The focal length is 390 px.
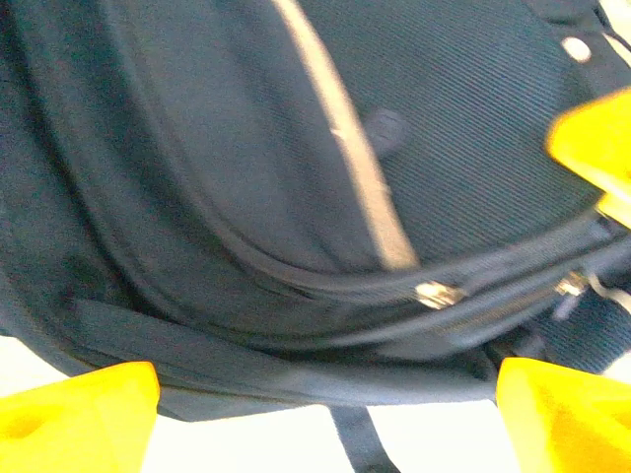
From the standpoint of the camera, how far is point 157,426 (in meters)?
0.19

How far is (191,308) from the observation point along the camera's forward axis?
5.18 inches

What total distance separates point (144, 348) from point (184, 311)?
0.02 m

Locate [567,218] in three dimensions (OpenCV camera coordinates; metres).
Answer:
(0.092, -0.007, 0.138)

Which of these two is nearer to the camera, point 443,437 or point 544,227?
point 544,227

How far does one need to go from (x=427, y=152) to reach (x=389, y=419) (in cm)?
17.4

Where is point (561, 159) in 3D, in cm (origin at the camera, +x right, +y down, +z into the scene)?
(9.1, -2.8, 14.1)

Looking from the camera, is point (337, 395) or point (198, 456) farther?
point (198, 456)

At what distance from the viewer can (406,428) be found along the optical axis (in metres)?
0.24

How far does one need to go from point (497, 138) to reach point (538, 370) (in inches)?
3.57

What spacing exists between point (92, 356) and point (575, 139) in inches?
6.98

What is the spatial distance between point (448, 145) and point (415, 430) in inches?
7.37

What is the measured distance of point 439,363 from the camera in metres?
0.16

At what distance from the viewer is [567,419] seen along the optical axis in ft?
0.22

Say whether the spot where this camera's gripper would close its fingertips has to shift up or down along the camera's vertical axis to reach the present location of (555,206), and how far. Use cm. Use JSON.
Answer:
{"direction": "up", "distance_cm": 4.5}

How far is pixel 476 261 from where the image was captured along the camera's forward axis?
13.1cm

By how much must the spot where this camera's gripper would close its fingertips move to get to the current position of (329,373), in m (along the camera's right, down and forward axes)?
(0.004, 0.014, 0.043)

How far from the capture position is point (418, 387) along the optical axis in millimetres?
154

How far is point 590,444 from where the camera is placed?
62 millimetres

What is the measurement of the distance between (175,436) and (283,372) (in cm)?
10.1

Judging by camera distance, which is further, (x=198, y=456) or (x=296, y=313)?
(x=198, y=456)

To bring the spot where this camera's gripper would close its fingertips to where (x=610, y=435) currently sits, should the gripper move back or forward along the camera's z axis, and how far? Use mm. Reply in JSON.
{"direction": "back", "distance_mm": 35}

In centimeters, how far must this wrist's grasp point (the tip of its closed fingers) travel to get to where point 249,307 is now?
4.8

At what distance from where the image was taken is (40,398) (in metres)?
0.07

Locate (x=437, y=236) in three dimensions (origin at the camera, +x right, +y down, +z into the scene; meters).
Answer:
(0.043, 0.000, 0.133)
